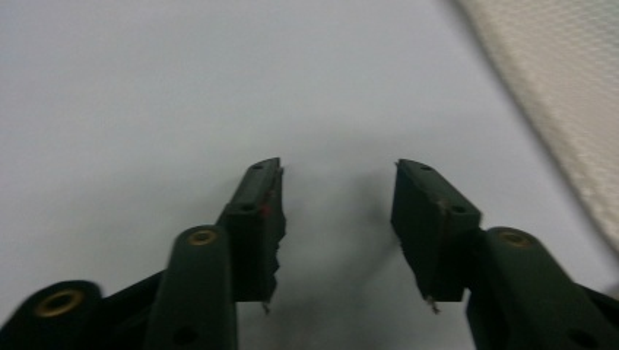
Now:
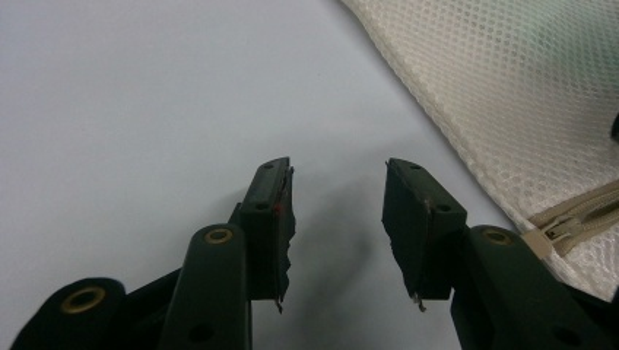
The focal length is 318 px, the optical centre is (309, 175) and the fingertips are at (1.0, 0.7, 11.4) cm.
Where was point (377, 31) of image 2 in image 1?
[491, 28]
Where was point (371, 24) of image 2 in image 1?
[483, 20]
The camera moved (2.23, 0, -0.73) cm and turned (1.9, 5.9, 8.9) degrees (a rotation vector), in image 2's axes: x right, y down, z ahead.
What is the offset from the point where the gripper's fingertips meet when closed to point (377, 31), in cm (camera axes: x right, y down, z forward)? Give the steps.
In image 1: (491, 28)
Lens distortion: small
Without the rotation = (491, 28) rotated by (-1.9, -5.9, -8.9) degrees = (426, 25)
Parallax in x = 426 - 377 = 49 px
Pixels from centre = 426 - 309 = 117 px
Depth = (focal length * move right - pixels from centre * move ahead) / parallax = (318 * 2.23 - 117 * (-0.73)) / 49 = (709.14 - (-85.41)) / 49 = 794.55 / 49 = 16.2 cm
Right of the camera = (x - centre x) * depth / focal length = (377 - 309) * 16.2 / 318 = 3.5 cm
Down from the camera = (y - centre y) * depth / focal length = (31 - 175) * 16.2 / 318 = -7.3 cm
Offset = (right, down, depth) - fingertips = (3.5, -7.3, 16.2) - (1.0, 0.7, 11.4) = (2.5, -8.0, 4.8) cm
Between the fingers? no
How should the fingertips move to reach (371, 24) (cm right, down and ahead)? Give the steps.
In image 1: (483, 20)
Lens distortion: small
Without the rotation = (483, 20) rotated by (-1.9, -5.9, -8.9) degrees = (417, 18)
Parallax in x = 417 - 371 = 46 px
Pixels from centre = 417 - 309 = 108 px
Depth = (focal length * move right - pixels from centre * move ahead) / parallax = (318 * 2.23 - 108 * (-0.73)) / 46 = (709.14 - (-78.84)) / 46 = 787.98 / 46 = 17.1 cm
Right of the camera = (x - centre x) * depth / focal length = (371 - 309) * 17.1 / 318 = 3.3 cm
Down from the camera = (y - centre y) * depth / focal length = (24 - 175) * 17.1 / 318 = -8.1 cm
Offset = (right, down, depth) - fingertips = (3.3, -8.1, 17.1) - (1.0, 0.7, 11.4) = (2.3, -8.8, 5.7) cm
Between the fingers? no
